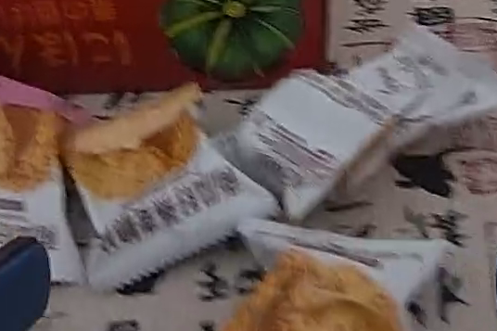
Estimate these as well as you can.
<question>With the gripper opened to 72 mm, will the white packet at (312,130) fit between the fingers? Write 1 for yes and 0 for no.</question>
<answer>1</answer>
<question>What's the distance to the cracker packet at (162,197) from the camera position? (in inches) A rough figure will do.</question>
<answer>8</answer>
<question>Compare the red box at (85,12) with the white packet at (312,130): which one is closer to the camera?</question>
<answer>white packet</answer>
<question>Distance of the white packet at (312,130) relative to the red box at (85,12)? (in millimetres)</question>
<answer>112</answer>
